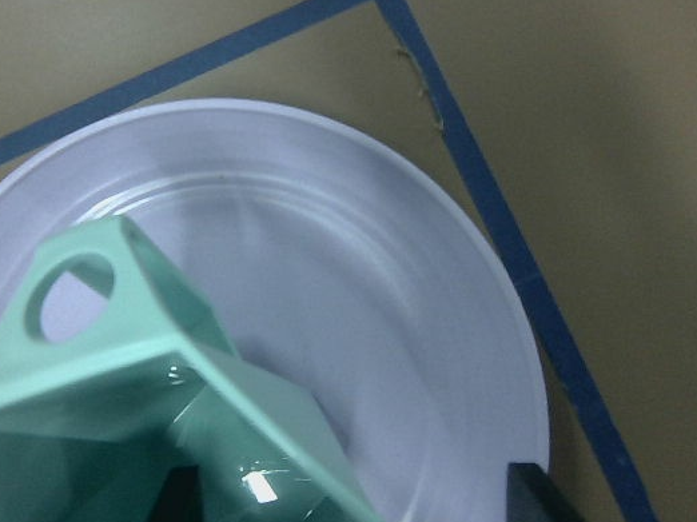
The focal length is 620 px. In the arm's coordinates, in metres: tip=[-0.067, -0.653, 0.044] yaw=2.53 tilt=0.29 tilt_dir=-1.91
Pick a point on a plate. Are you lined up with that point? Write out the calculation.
Plate: pixel (346, 277)
Spot straight below the gripper: (352, 488)
Error right in the image ~ 0.000 m
Error up in the image ~ 0.060 m
Image right, in the arm's axes = (cos(yaw), sin(yaw)) = (cos(2.53), sin(2.53)) = (-0.819, 0.574)
Image up, in the arm's axes = (-sin(yaw), cos(yaw)) = (-0.574, -0.819)
Move = error right * image right + error up * image up = 0.000 * (-0.819, 0.574) + 0.060 * (-0.574, -0.819) = (-0.034, -0.049) m
Goal = tip + move = (-0.067, -0.653) + (-0.034, -0.049) = (-0.101, -0.702) m
Length of the move = sqrt((-0.034)**2 + (-0.049)**2) = 0.060 m
Lined up (within 0.02 m)? 0.060 >= 0.02, so no
